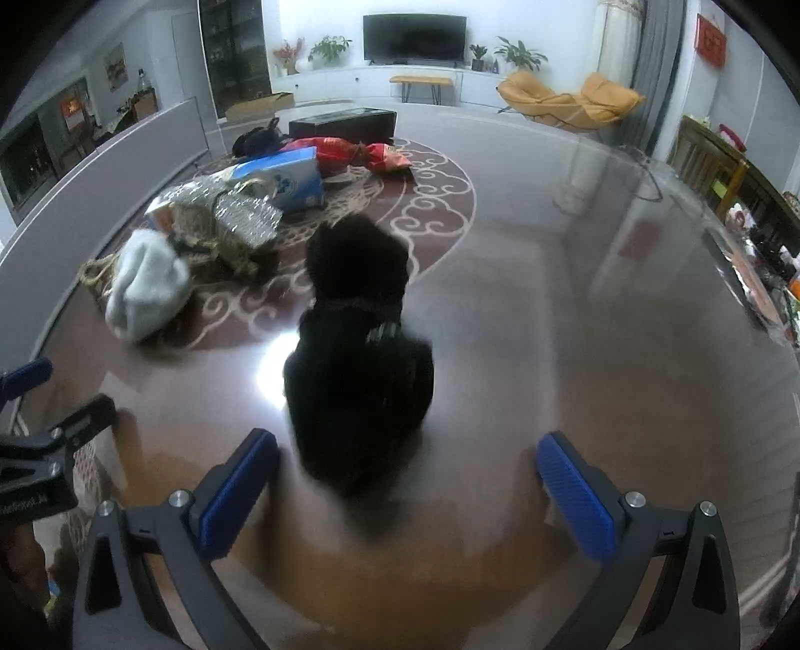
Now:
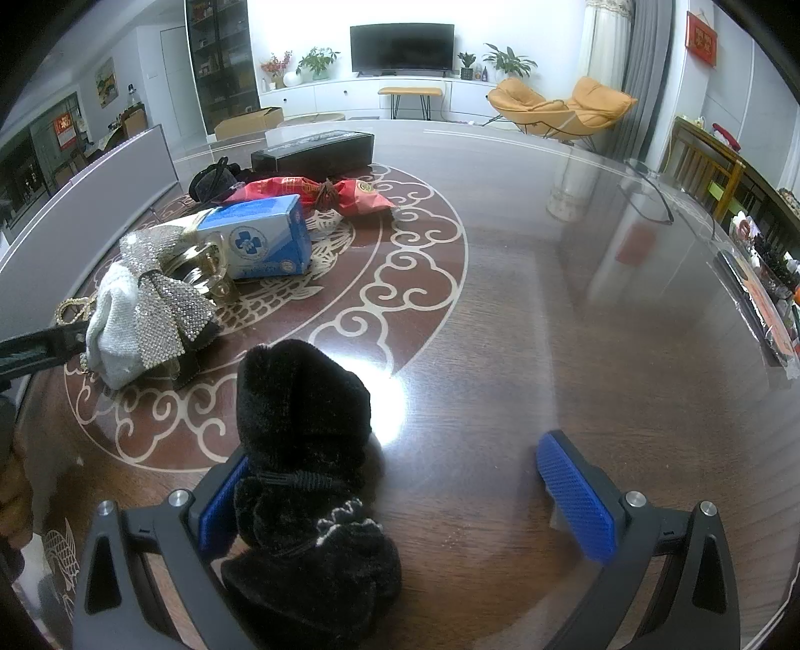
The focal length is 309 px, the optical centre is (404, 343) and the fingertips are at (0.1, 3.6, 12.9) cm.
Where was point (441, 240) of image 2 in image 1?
[455, 192]
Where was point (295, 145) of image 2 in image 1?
[328, 115]
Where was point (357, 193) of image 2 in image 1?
[385, 154]
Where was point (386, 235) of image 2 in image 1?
[409, 187]
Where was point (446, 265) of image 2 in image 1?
[458, 208]
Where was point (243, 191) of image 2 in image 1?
[293, 145]
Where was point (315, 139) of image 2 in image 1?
[342, 114]
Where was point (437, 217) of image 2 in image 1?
[451, 177]
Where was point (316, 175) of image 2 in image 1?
[350, 139]
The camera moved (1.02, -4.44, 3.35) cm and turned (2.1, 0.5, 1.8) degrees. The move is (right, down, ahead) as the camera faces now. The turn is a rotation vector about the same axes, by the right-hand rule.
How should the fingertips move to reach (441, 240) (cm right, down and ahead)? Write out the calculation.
Same point in image 1: (455, 192)
Lens distortion: too large to triangulate
Estimated depth ≈ 18.7 cm
Right of the camera ≈ 2.3 cm
Down from the camera ≈ -6.5 cm
From the fingertips = (right, down, depth) - fingertips = (2.3, -6.5, 18.7) - (0.1, 3.6, 12.9) = (2.2, -10.1, 5.8) cm
Between the fingers? no
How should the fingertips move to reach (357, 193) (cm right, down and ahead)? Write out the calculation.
Same point in image 1: (385, 154)
Lens distortion: too large to triangulate
Estimated depth ≈ 18.2 cm
Right of the camera ≈ -3.1 cm
Down from the camera ≈ -9.7 cm
From the fingertips = (right, down, depth) - fingertips = (-3.1, -9.7, 18.2) - (0.1, 3.6, 12.9) = (-3.2, -13.3, 5.3) cm
Between the fingers? no
